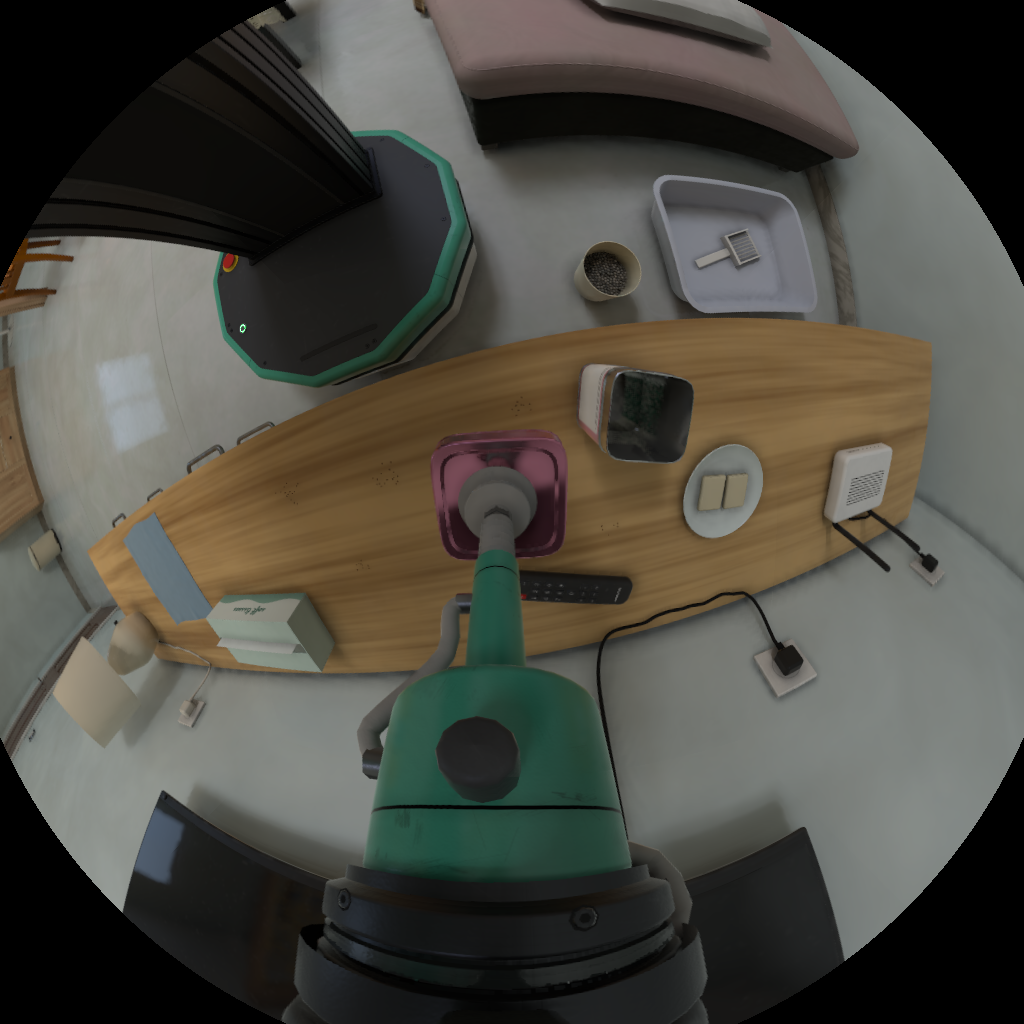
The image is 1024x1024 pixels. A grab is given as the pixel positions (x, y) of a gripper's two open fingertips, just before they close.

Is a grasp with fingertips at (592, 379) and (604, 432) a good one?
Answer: No

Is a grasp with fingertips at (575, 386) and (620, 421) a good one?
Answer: Yes

